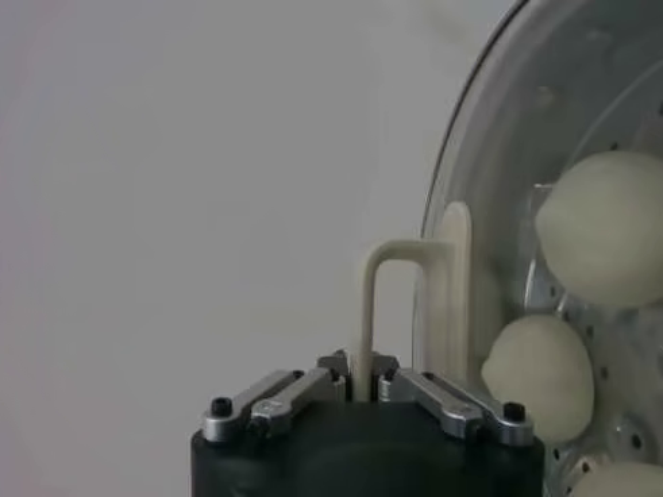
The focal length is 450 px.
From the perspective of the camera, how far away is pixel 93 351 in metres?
0.51

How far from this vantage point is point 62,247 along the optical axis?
1.674ft

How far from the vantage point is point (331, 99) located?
0.53 metres

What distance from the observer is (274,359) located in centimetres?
52.5

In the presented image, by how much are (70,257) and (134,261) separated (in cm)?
7.3

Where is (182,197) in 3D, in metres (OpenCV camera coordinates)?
(-0.172, -0.058, 0.516)

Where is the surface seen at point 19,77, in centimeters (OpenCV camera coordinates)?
(-35.6, -19.4, 50.8)

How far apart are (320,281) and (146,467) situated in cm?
29.3

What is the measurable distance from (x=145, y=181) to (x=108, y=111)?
0.09 metres

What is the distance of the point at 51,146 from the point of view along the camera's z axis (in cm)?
50.8

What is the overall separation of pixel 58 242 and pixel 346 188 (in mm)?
337

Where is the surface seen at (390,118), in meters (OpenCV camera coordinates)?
(0.072, -0.156, 0.534)

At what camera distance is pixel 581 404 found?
0.22 m

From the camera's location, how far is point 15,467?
50.3 cm

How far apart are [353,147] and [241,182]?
0.454 feet

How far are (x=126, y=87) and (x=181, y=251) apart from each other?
20.0 cm

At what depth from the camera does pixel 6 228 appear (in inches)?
19.97

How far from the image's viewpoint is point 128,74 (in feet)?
1.69
